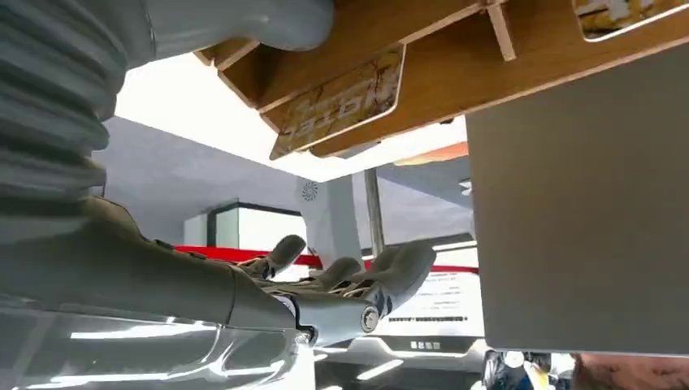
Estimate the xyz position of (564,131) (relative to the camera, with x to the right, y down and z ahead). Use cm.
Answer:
(15.6, -4.7, 24.8)

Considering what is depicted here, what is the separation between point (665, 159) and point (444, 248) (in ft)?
18.008

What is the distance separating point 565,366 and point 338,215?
50.53 inches

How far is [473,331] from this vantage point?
583.8cm

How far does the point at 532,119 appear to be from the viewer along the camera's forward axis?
266 millimetres

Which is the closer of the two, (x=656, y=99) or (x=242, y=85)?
(x=242, y=85)

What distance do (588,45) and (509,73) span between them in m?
0.024

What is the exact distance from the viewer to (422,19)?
4.64 inches

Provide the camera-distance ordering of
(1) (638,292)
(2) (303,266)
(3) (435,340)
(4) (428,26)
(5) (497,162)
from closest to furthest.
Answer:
(4) (428,26) → (1) (638,292) → (5) (497,162) → (2) (303,266) → (3) (435,340)

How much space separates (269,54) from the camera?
16.5cm

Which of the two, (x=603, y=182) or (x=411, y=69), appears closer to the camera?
(x=411, y=69)

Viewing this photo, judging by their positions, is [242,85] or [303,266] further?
[303,266]

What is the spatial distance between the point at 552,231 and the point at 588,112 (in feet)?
0.298

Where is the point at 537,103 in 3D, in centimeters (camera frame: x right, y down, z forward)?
(14.8, -7.2, 26.8)

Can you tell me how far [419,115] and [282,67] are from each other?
0.215ft

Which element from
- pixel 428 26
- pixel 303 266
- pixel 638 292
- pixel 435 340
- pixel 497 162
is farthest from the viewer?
pixel 435 340

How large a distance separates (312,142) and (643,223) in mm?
203

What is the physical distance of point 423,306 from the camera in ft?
20.859

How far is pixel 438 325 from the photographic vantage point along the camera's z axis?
6.179m

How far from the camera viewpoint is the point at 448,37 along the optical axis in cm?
14.3

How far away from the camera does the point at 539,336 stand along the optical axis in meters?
0.207

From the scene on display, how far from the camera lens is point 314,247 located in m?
1.511

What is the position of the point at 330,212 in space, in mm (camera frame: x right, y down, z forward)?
(-60, 61, 1452)
